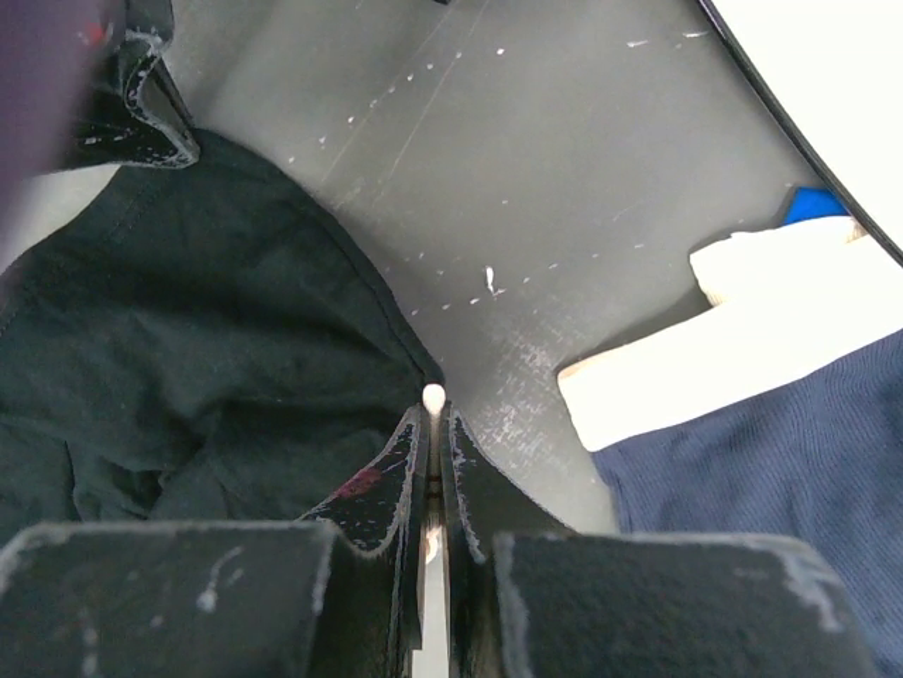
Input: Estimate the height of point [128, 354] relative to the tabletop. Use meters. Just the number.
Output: 0.024
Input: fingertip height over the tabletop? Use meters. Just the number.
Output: 0.083
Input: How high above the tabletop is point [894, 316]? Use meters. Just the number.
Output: 0.028
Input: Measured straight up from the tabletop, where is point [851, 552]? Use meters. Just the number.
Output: 0.047
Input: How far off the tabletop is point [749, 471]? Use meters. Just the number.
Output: 0.034
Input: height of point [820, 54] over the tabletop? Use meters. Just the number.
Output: 0.015
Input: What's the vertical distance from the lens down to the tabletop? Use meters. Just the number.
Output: 0.227
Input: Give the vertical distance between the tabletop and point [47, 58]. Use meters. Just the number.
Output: 0.123
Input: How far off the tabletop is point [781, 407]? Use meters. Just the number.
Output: 0.036
